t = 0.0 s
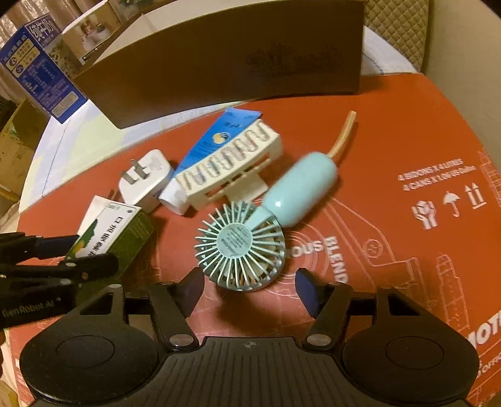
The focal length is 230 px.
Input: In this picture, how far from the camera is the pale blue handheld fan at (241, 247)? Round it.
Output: 0.14 meters
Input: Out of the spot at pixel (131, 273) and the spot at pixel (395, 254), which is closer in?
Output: the spot at pixel (395, 254)
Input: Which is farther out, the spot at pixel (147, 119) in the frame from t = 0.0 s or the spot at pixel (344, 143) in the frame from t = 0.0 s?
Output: the spot at pixel (147, 119) in the frame from t = 0.0 s
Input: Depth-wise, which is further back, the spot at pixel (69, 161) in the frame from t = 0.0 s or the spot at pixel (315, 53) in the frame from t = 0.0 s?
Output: the spot at pixel (69, 161) in the frame from t = 0.0 s
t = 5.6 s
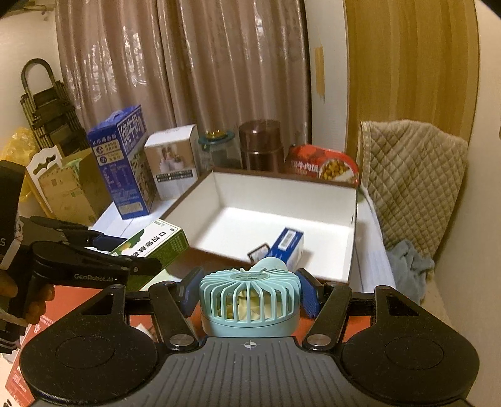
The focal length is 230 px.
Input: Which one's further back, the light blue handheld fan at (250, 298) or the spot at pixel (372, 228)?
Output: the spot at pixel (372, 228)
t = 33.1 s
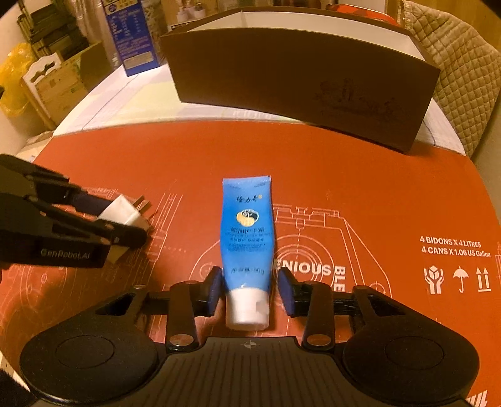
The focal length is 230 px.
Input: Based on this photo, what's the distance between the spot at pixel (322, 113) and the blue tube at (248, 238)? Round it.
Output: 0.18 meters
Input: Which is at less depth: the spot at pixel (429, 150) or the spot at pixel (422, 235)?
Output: the spot at pixel (422, 235)
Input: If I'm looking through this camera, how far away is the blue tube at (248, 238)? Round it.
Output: 0.15 meters
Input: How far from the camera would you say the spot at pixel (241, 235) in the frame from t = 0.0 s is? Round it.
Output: 0.14 meters
